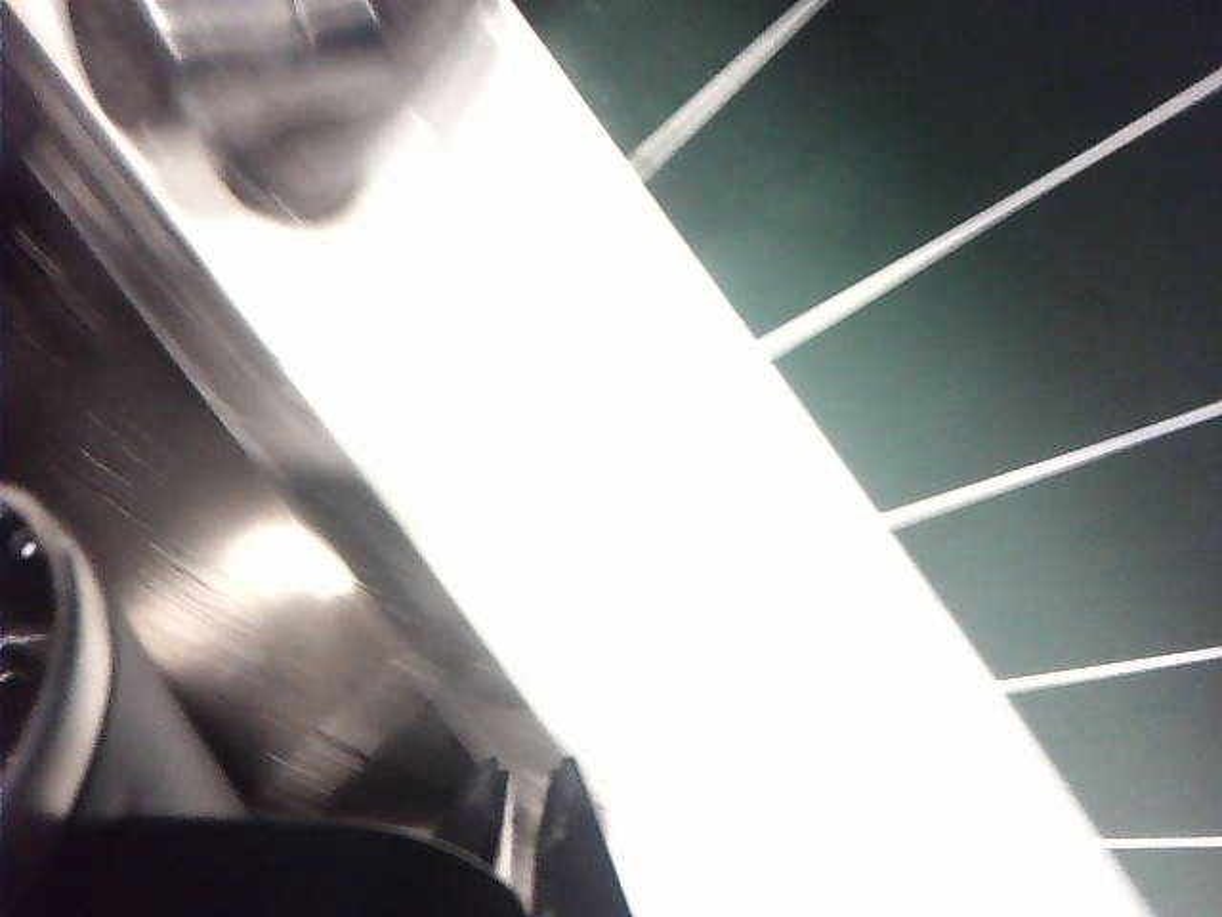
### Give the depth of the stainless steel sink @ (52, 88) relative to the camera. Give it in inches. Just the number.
9.5

